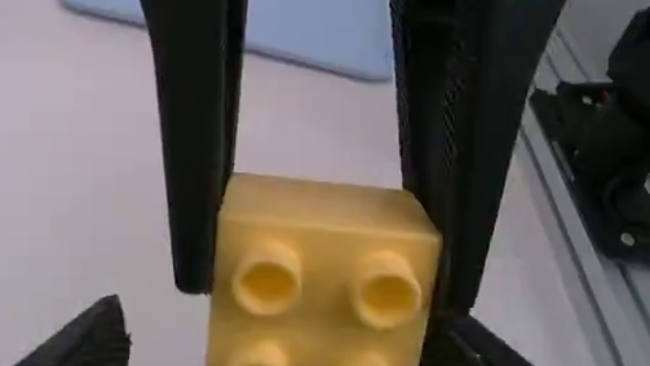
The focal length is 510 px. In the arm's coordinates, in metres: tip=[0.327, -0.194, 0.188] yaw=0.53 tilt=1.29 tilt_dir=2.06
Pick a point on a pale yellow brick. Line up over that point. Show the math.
Pale yellow brick: at (325, 327)
Spot straight below the gripper: (270, 320)
Gap right in the picture: about 0.005 m
Gap up in the picture: about -0.012 m
Picture right, in the arm's axes = (cos(yaw), sin(yaw)) = (cos(0.53), sin(0.53)) = (0.863, 0.506)
Picture up, in the arm's axes = (-sin(yaw), cos(yaw)) = (-0.506, 0.863)
Move = gap right * picture right + gap up * picture up = 0.005 * (0.863, 0.506) + (-0.012) * (-0.506, 0.863) = (0.010, -0.008) m
New position = tip + move = (0.327, -0.194) + (0.010, -0.008) = (0.337, -0.202) m
Length of the move = sqrt(0.010^2 + (-0.008)^2) = 0.013 m
Lined up before the move (within 0.02 m)? 0.013 < 0.02, so yes
